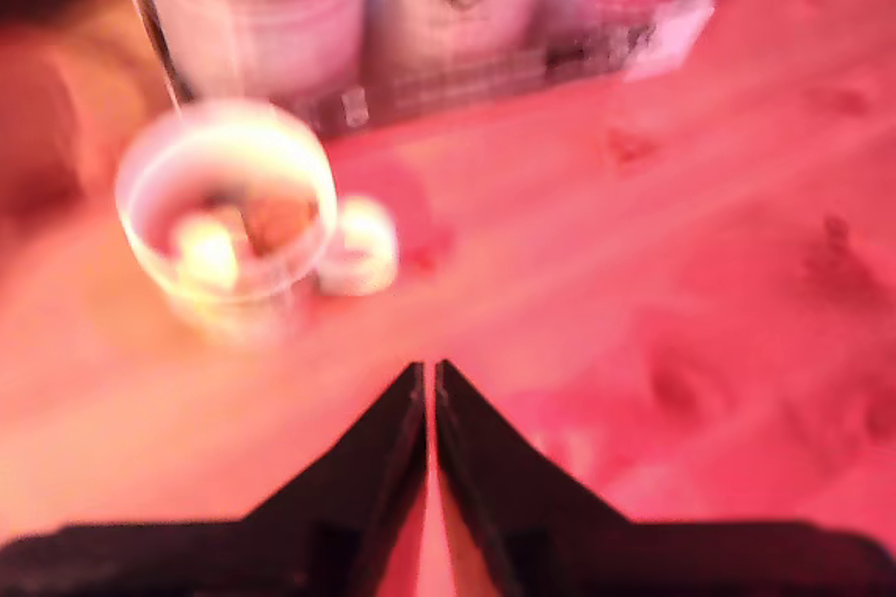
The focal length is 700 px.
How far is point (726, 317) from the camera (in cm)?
36.7
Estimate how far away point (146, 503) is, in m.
0.294
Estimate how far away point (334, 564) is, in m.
0.057
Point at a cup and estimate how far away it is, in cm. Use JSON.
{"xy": [212, 146], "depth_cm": 30.2}
